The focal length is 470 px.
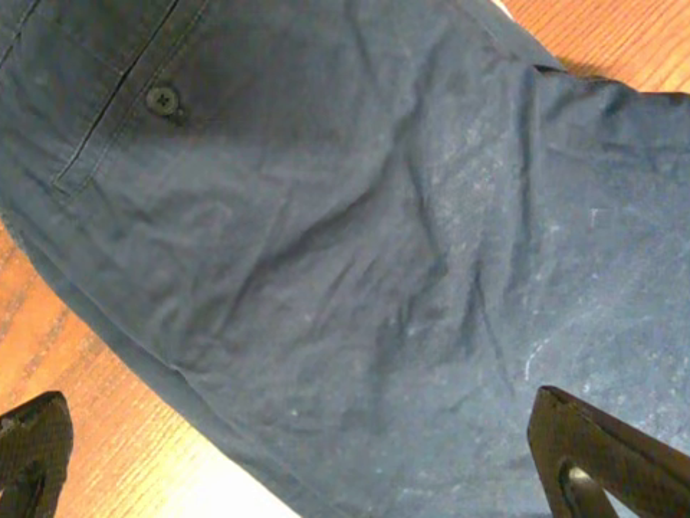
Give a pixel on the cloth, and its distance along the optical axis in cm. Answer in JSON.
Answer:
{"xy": [387, 245], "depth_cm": 25.2}

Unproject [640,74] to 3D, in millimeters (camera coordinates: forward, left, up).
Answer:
(303, -179, 113)

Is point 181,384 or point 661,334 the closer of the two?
point 181,384

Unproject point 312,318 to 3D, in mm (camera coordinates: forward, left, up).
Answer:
(248, 18, -32)

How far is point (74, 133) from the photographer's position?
0.222m

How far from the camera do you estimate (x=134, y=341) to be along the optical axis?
0.773 feet

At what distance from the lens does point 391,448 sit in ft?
0.864

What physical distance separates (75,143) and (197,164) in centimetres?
6.3

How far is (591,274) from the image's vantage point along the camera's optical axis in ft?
0.880

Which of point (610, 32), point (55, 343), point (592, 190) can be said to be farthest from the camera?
point (610, 32)

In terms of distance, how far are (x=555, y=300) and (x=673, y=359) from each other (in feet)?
0.254

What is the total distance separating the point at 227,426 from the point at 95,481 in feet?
0.265

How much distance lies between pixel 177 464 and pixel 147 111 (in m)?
0.191

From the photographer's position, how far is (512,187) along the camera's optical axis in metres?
0.259

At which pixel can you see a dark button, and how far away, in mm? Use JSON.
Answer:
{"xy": [161, 100], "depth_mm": 226}

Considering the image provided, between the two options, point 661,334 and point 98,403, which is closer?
point 98,403

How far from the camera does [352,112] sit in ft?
0.796

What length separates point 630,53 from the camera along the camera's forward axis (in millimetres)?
301

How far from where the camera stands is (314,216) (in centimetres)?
24.6
